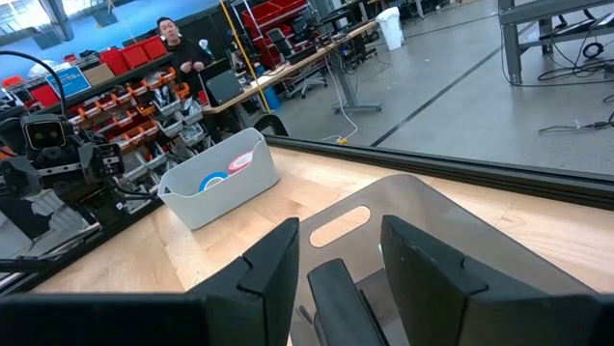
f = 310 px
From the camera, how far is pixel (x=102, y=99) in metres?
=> roughly 2.05 m
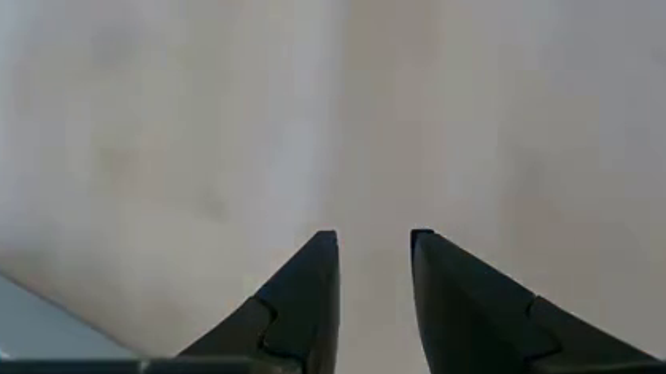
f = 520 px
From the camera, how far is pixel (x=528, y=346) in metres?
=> roughly 0.06 m
